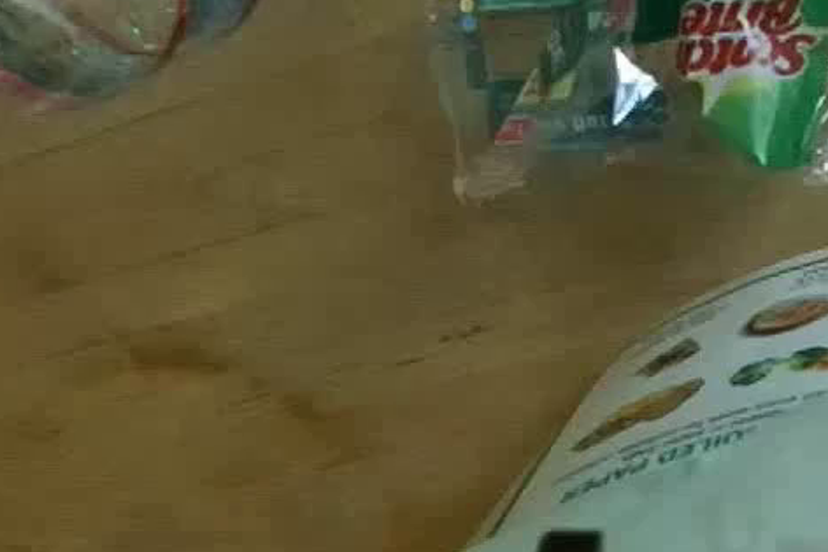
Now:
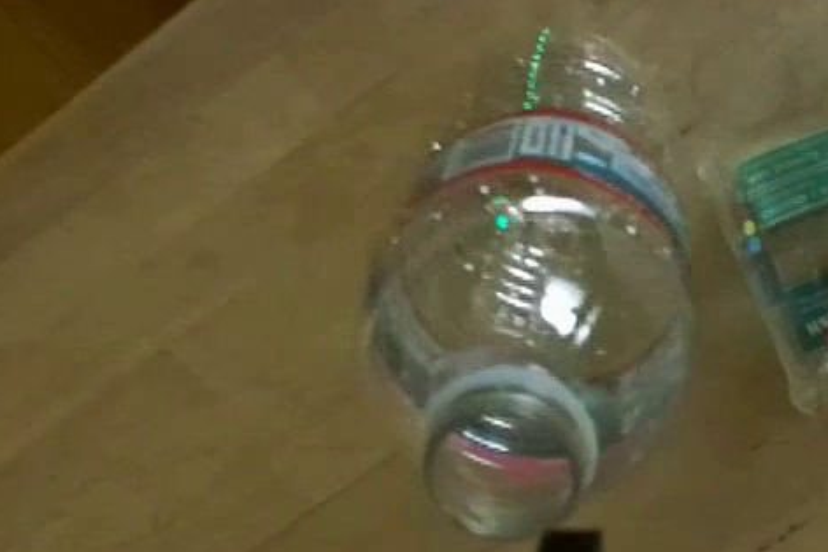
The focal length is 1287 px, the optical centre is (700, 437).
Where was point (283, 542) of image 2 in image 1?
[7, 177]
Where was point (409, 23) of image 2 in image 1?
out of view
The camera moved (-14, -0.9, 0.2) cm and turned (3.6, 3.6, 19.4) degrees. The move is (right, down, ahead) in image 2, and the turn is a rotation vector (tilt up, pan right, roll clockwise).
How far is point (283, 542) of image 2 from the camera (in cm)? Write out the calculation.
Match in image 1: (7, 177)
Lens distortion: small
With the camera's turn undone = (7, 177) rotated by (-3.6, -3.6, -19.4) degrees = (-132, 516)
Parallax in x = -132 - 283 = -415 px
Pixels from centre = -132 - 700 = -832 px
Depth = (focal length · move right - pixels from centre · move ahead) / parallax = (1287 · (-14) - (-832) · 0.2) / (-415) = (-18018 - (-166.4)) / (-415) = -17851.6 / (-415) = 43.0 cm
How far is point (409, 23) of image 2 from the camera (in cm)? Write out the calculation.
Match in image 1: out of view, so can't triangulate
Depth by eye ≈ 35.1 cm
